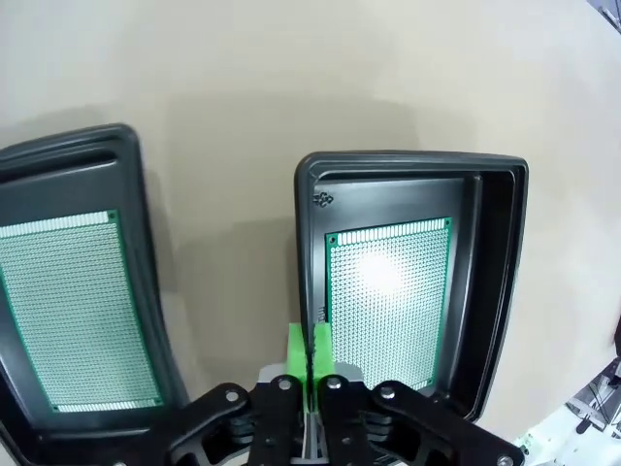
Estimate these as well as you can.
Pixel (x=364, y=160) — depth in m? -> 0.128
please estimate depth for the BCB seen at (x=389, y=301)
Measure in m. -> 0.182
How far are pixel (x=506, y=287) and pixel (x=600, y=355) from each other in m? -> 0.519
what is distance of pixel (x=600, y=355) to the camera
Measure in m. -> 0.447
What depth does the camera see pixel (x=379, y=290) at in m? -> 0.178
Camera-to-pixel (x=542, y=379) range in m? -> 0.355
